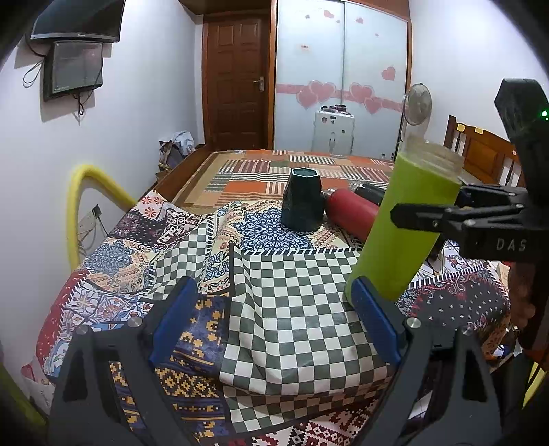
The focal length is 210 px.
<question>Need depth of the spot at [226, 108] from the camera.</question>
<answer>The spot at [226, 108] appears at a camera distance of 242 cm.</answer>
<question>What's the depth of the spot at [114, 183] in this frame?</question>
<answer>The distance from the camera to the spot at [114, 183] is 99 cm.</answer>
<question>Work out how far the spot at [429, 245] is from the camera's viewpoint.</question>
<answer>The z-distance from the camera to the spot at [429, 245] is 14 cm.</answer>
